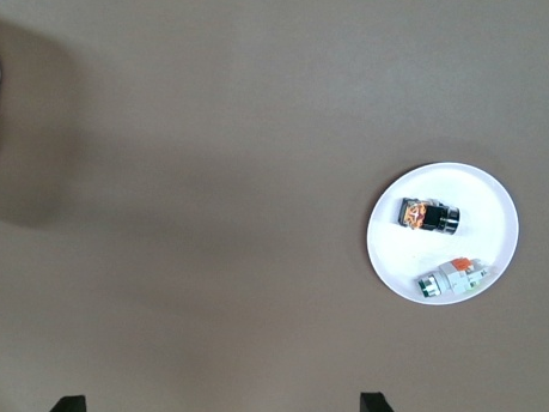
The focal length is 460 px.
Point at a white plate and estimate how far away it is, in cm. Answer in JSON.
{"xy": [403, 253], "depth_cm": 60.4}
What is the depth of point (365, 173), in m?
0.588
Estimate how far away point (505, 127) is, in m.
0.558
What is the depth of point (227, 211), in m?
0.618
